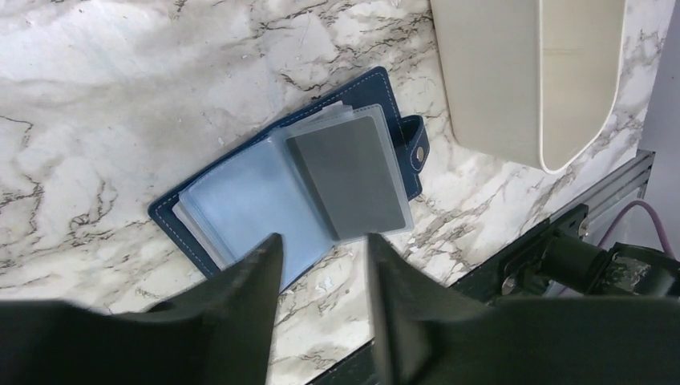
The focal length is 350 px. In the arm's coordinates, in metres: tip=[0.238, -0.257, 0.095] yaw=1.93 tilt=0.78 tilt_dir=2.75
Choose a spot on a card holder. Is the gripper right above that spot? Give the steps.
Card holder: at (366, 91)
Where the gripper would land: (263, 195)
Offset right in the image ≈ 0.067 m
Offset up in the image ≈ 0.057 m
Image right, in the arm's axes = (cos(yaw), sin(yaw)) = (cos(1.93), sin(1.93)) = (-0.352, 0.936)
Image up, in the arm's axes = (-sin(yaw), cos(yaw)) = (-0.936, -0.352)
Move = offset right · image right + offset up · image up = 0.067 · (-0.352, 0.936) + 0.057 · (-0.936, -0.352) = (-0.077, 0.043) m
Goal = tip + move = (0.238, -0.257) + (-0.077, 0.043) = (0.161, -0.214) m
Distance to move = √((-0.077)² + 0.043²) = 0.088 m
Lined up (within 0.02 m)? 0.088 ≥ 0.02, so no
